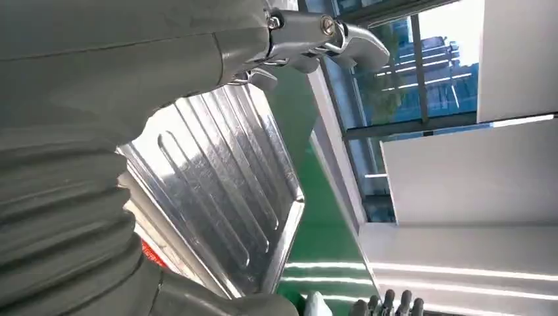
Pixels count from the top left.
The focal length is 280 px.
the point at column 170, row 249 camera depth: 24.2 centimetres
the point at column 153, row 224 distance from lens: 22.7 centimetres
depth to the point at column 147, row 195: 21.9 centimetres
